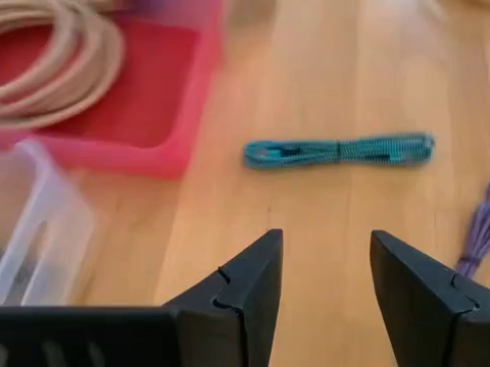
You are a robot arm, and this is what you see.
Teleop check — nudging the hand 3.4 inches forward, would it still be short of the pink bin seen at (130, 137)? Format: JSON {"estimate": true}
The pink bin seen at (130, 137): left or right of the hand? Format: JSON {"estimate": "left"}
